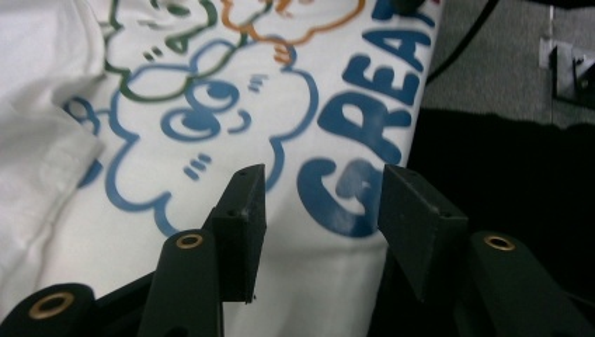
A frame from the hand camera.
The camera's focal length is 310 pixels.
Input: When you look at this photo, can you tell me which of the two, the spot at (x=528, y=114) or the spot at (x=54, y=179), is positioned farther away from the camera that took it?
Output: the spot at (x=528, y=114)
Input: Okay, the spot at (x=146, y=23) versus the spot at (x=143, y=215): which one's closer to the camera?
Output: the spot at (x=143, y=215)
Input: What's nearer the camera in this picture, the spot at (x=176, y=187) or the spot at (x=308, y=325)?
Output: the spot at (x=308, y=325)
